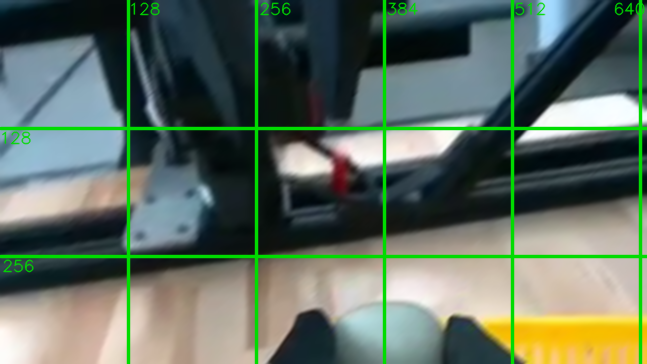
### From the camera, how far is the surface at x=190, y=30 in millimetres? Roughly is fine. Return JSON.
{"answer_mm": 187}

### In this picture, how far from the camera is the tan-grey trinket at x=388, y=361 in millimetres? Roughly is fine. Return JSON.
{"answer_mm": 88}

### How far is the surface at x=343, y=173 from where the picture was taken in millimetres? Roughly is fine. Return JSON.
{"answer_mm": 459}

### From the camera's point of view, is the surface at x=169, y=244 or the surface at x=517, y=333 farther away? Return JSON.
{"answer": "surface at x=169, y=244"}

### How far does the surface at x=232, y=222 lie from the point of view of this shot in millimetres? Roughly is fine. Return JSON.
{"answer_mm": 439}

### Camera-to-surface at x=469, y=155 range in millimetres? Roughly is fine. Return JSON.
{"answer_mm": 429}

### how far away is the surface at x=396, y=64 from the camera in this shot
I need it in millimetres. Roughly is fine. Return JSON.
{"answer_mm": 755}

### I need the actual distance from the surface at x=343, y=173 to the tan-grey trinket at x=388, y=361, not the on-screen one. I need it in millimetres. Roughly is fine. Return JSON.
{"answer_mm": 372}

